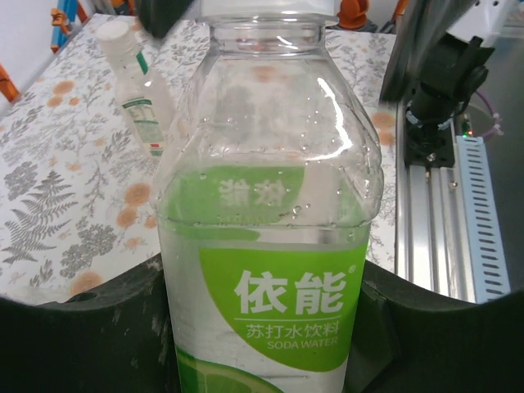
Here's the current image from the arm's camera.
(1) Please determine how far apart the bottle at column 142, row 97 and the green label at column 288, row 302 are.
Solution: 0.406 m
(2) Does the green label at column 288, row 302 fit in 0.07 m of space side to side? Return a boolean.
Solution: true
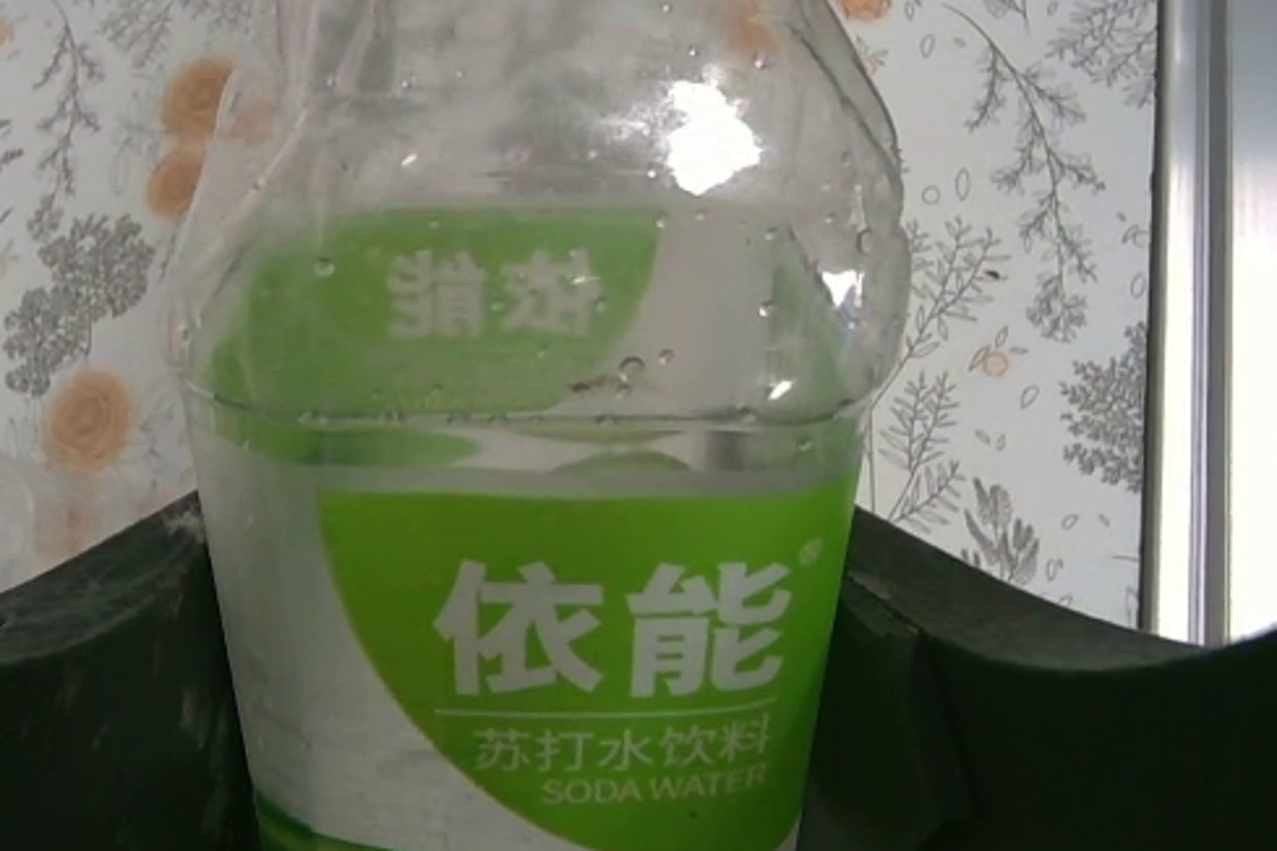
(3) Please determine how far apart the bottle at column 541, row 319 and the green label at column 607, row 656 are.
Solution: 0.026 m
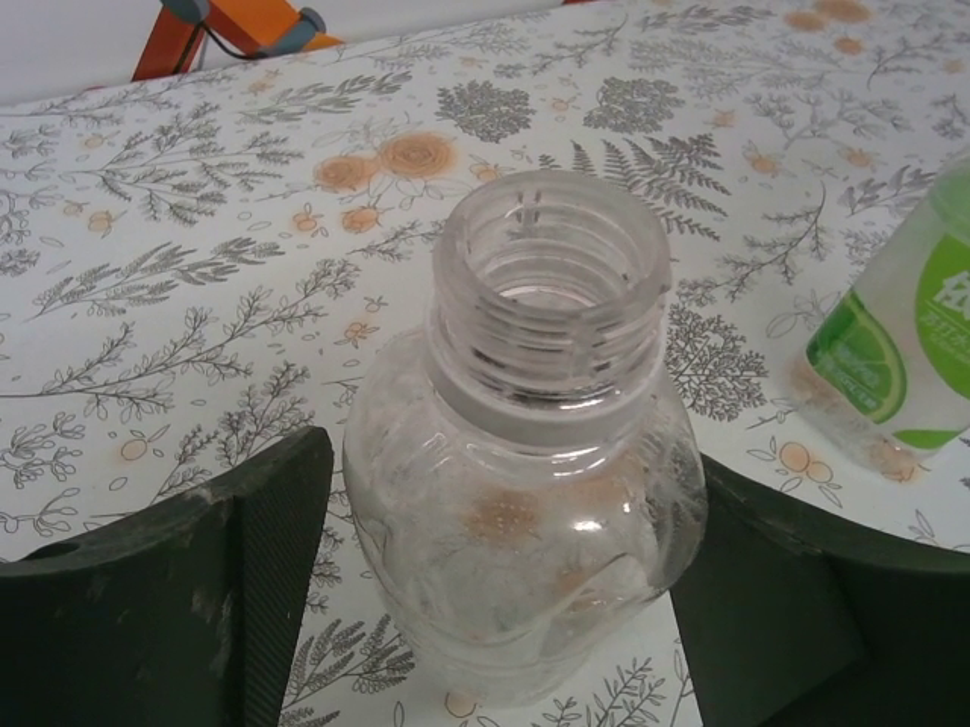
(4) Please determine how far apart the green label at column 854, row 355 and the bottle at column 523, row 476 are.
Solution: 0.180 m
